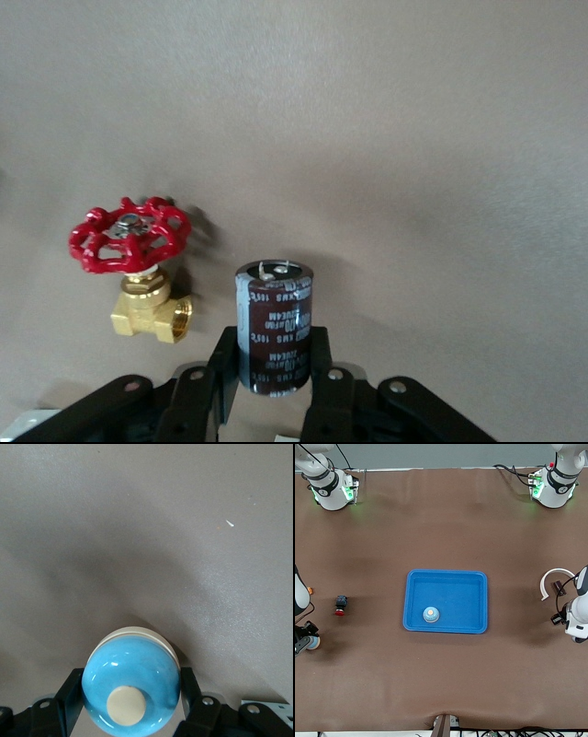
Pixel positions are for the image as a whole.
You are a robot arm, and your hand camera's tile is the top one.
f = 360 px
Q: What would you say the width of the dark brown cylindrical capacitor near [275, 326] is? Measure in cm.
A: Around 2.9 centimeters, I'd say.
